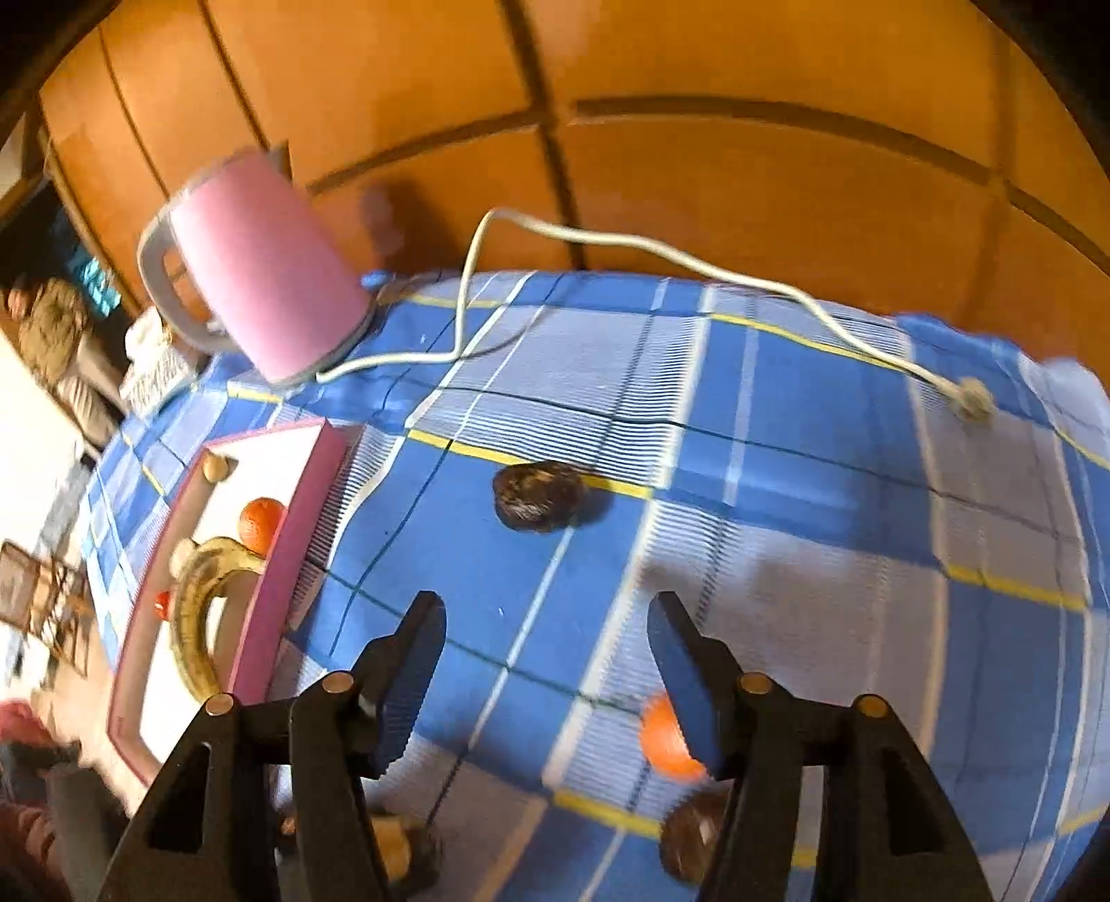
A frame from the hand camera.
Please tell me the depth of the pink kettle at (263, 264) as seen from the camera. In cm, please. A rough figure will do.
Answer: about 27 cm
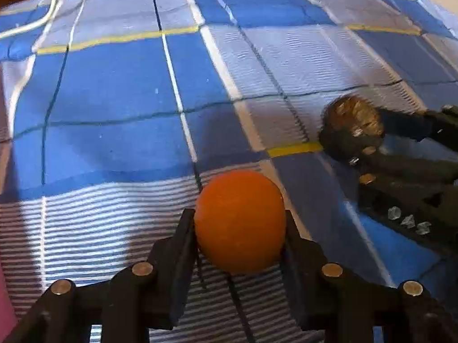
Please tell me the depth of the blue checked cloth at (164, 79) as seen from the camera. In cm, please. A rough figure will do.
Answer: about 20 cm
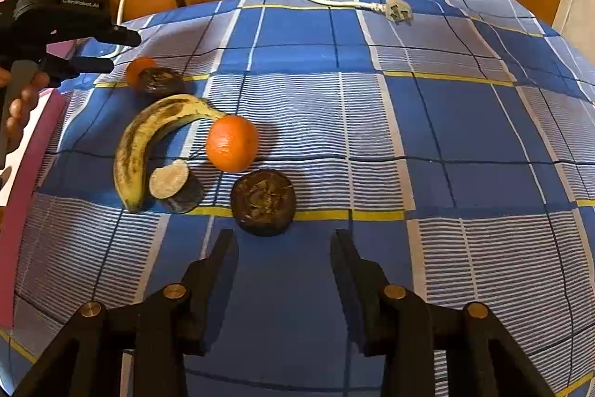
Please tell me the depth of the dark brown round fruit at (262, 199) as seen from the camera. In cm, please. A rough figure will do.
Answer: about 17 cm
